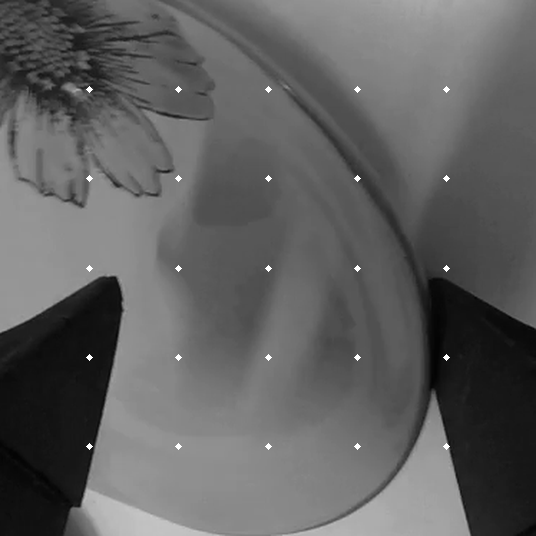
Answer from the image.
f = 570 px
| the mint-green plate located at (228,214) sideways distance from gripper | 11 millimetres left |
